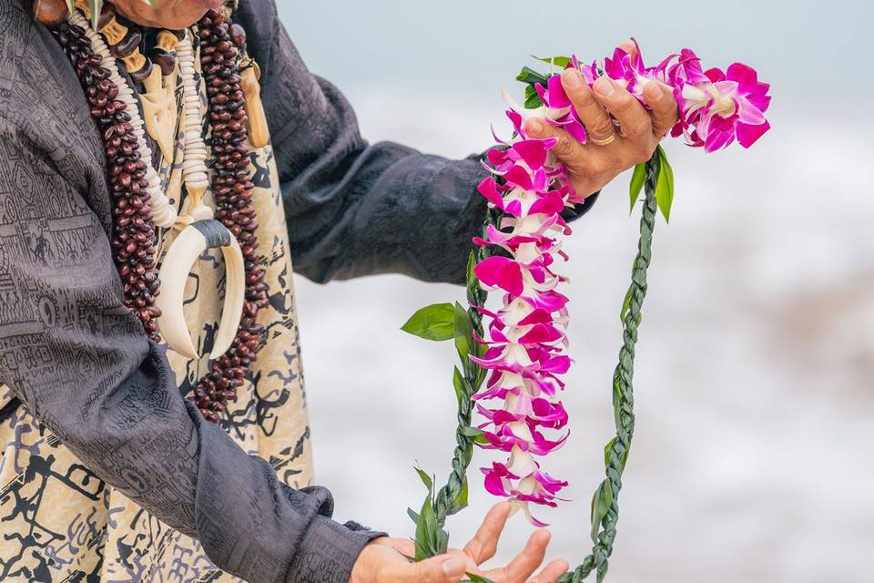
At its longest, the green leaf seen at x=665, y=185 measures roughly 0.06 m.
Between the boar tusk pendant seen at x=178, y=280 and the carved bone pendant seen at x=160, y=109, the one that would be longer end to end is the boar tusk pendant.
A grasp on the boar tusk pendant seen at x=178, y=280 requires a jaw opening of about 0.07 m.
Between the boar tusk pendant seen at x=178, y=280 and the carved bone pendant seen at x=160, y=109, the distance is 0.13 m.
